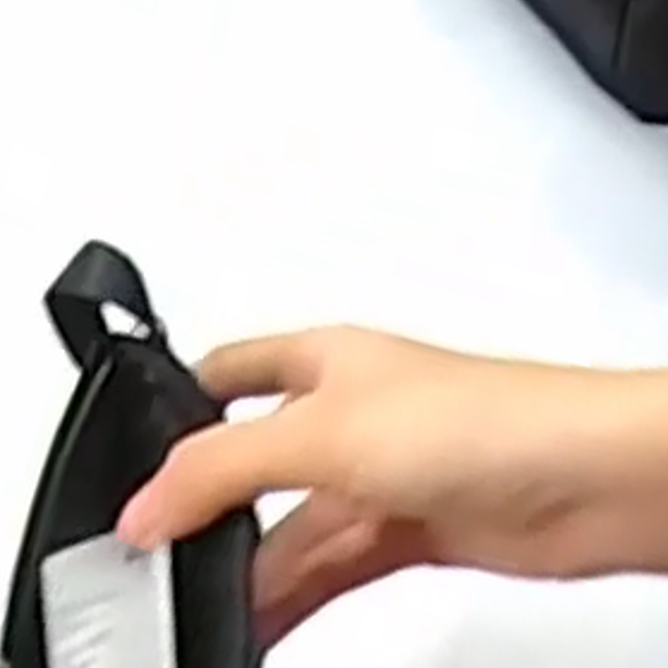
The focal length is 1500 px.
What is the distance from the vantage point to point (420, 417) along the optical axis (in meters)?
0.345

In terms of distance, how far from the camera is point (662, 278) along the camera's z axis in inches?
23.53

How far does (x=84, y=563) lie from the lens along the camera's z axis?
38.9 cm

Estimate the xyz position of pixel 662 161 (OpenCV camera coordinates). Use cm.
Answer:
(13.1, -6.9, 59.8)

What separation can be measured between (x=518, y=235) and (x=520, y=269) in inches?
0.55

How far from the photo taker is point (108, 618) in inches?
15.30

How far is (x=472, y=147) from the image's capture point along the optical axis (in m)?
0.629

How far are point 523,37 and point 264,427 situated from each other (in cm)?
31.7

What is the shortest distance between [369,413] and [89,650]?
100 mm

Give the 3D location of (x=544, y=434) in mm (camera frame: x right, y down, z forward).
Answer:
(47, 22, 339)

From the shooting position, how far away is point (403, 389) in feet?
1.161

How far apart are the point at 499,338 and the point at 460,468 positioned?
28.9 cm

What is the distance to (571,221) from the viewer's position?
61.3 cm

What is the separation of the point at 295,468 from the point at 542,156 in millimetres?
305

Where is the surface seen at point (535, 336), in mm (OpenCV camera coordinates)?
(82, 1, 619)

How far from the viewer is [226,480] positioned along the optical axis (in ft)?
1.167

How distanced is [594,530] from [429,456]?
42mm

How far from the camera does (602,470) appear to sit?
1.107ft
